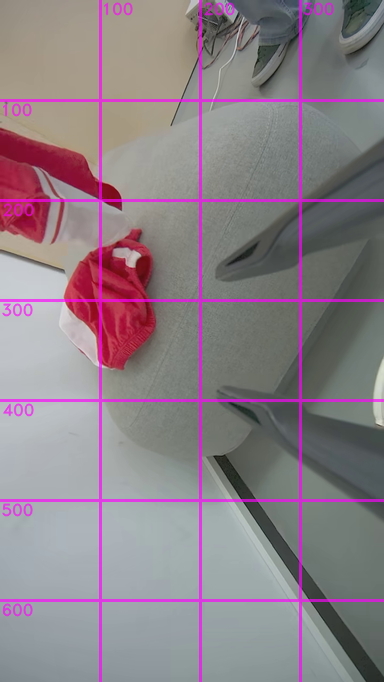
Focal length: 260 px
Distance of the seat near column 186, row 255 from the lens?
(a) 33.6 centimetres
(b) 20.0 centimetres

(a)

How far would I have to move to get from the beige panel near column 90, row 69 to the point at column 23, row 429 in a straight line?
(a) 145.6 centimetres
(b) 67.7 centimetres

(a)

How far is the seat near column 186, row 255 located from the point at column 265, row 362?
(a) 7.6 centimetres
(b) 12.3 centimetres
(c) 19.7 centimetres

(c)

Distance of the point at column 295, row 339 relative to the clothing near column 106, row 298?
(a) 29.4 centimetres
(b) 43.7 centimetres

(a)

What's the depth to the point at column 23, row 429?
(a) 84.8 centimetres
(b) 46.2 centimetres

(b)

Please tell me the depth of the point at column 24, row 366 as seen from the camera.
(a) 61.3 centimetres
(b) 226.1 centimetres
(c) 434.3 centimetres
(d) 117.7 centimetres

(a)

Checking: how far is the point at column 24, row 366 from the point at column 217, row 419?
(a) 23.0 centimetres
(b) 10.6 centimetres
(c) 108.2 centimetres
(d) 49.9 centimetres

(d)

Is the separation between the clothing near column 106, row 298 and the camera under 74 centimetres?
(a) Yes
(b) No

(a)

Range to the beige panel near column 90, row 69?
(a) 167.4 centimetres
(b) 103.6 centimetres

(b)

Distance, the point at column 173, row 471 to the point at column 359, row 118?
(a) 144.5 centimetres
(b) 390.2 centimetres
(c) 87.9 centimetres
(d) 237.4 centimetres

(c)

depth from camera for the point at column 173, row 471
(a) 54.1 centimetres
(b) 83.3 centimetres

(a)

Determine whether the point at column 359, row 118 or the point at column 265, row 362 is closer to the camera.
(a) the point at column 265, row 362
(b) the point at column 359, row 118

(a)

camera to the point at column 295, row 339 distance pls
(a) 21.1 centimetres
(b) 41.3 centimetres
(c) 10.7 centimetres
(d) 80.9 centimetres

(b)

